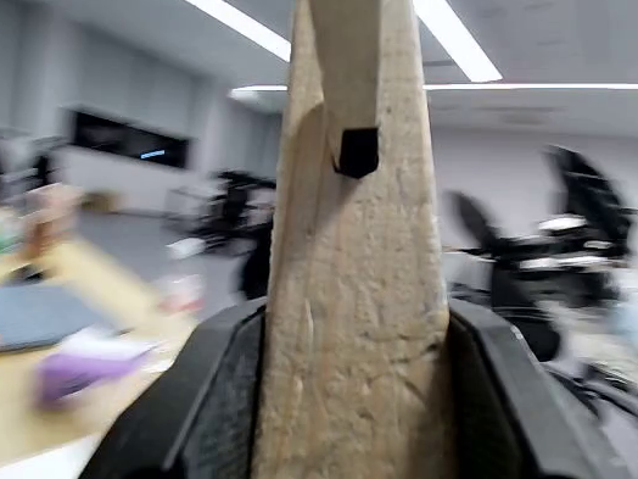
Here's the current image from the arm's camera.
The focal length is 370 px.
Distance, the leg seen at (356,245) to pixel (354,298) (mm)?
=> 11 millimeters.
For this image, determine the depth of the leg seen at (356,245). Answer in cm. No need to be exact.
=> 8 centimeters.
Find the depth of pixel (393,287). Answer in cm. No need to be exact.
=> 7 centimeters.
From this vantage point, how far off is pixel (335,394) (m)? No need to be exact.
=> 0.07 meters.
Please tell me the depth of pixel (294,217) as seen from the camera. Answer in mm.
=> 83 millimeters.
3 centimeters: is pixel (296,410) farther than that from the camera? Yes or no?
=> Yes.
